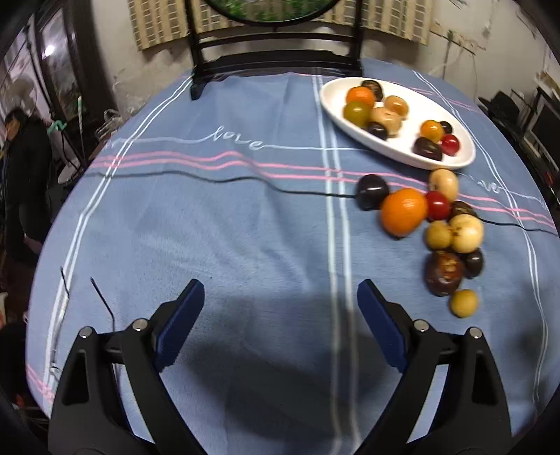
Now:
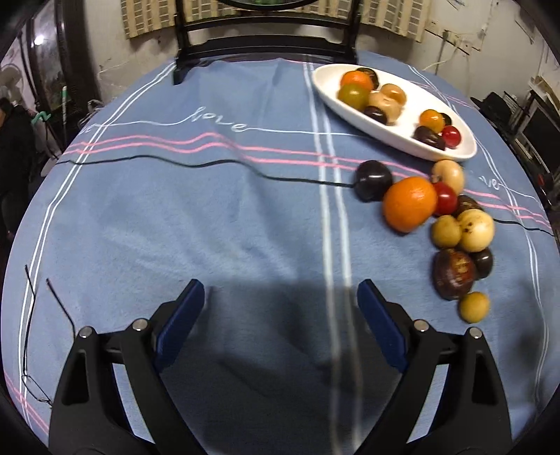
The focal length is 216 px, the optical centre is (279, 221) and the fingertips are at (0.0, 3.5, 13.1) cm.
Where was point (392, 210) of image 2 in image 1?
[387, 218]
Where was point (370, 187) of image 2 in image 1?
[369, 198]
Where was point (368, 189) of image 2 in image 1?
[367, 199]
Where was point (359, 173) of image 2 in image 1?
[360, 186]
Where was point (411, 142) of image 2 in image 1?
[408, 155]
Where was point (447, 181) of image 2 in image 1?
[441, 189]
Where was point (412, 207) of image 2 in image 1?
[404, 215]
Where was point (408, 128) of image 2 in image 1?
[409, 139]
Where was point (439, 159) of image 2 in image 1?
[436, 169]
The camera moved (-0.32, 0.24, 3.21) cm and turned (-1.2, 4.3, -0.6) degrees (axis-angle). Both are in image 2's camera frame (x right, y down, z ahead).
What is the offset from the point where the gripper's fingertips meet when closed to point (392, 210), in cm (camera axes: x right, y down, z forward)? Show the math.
In image 1: (387, 218)
Lens distortion: large, but it has little effect on this depth
With the camera's turn undone = (387, 218) rotated by (1.2, -4.3, 0.6) degrees = (368, 215)
Shift in x = 368 − 392 = -24 px
Pixels from centre = 368 − 279 = 89 px
Depth = (focal length × move right − pixels from centre × move ahead) ÷ shift = (216 × (-0.32) − 89 × 3.21) ÷ (-24) = (-69.12 − 285.69) ÷ (-24) = -354.81 ÷ (-24) = 14.8 cm
Right of the camera ≈ 8.6 cm
Down from the camera ≈ -0.8 cm
Offset = (right, down, depth) − fingertips = (8.6, -0.8, 14.8) − (0.0, 3.5, 13.1) = (8.6, -4.3, 1.7) cm
Between the fingers? no
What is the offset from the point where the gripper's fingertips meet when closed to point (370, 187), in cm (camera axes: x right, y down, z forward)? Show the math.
In image 1: (369, 198)
Lens distortion: small
With the camera's turn undone = (369, 198) rotated by (1.2, -4.3, 0.6) degrees = (351, 195)
Shift in x = 351 − 370 = -19 px
Pixels from centre = 351 − 279 = 72 px
Depth = (focal length × move right − pixels from centre × move ahead) ÷ shift = (216 × (-0.32) − 72 × 3.21) ÷ (-19) = (-69.12 − 231.12) ÷ (-19) = -300.24 ÷ (-19) = 15.8 cm
Right of the camera ≈ 7.2 cm
Down from the camera ≈ -2.7 cm
Offset = (right, down, depth) − fingertips = (7.2, -2.7, 15.8) − (0.0, 3.5, 13.1) = (7.2, -6.2, 2.7) cm
Between the fingers? no
